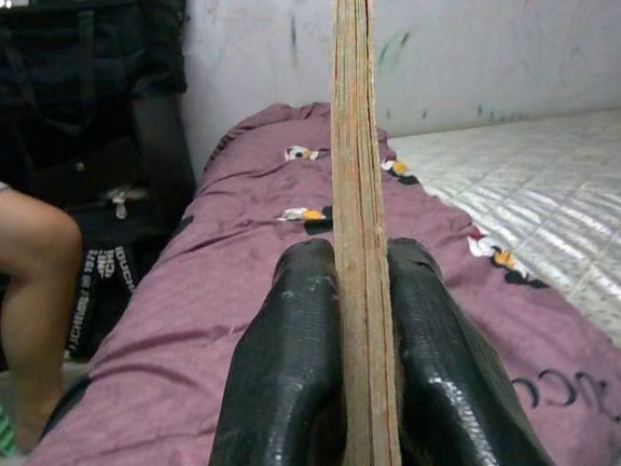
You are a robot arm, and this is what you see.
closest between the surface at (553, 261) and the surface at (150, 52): The surface at (553, 261).
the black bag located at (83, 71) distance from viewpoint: 98 cm.
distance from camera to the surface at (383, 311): 7 cm.
